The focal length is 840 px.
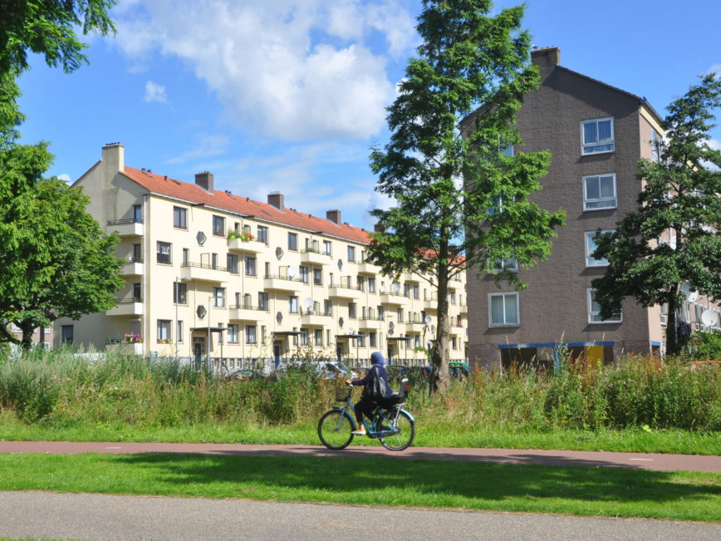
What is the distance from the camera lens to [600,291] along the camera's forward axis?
3288 cm

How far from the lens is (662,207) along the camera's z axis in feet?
105

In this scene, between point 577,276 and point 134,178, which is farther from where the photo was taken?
point 134,178

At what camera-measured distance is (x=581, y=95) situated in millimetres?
41972

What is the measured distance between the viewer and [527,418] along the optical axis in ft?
54.8

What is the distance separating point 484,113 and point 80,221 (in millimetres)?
29512

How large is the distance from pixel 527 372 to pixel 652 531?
10379 mm

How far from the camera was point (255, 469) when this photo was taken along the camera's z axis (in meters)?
11.2

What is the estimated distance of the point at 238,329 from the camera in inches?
2575

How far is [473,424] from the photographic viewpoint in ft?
54.6

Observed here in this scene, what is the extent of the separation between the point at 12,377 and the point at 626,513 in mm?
16294

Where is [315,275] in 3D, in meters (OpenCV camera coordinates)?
(-4.09, 0.45, 75.82)

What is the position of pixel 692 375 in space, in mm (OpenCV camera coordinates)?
(6433, 2030, 16423)

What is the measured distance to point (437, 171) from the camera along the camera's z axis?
80.6ft

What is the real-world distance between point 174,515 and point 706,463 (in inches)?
315

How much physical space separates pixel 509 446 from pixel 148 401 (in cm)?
857

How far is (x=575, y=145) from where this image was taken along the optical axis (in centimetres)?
4194

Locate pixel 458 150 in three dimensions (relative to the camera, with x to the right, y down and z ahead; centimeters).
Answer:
(280, -343, 2421)

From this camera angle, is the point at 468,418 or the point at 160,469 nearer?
the point at 160,469

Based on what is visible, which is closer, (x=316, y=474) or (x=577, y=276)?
(x=316, y=474)

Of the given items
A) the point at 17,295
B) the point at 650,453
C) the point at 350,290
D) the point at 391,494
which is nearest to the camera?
the point at 391,494

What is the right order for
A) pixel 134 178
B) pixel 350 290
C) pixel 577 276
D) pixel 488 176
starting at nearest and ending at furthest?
pixel 488 176 < pixel 577 276 < pixel 134 178 < pixel 350 290

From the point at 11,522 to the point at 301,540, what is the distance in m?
2.98
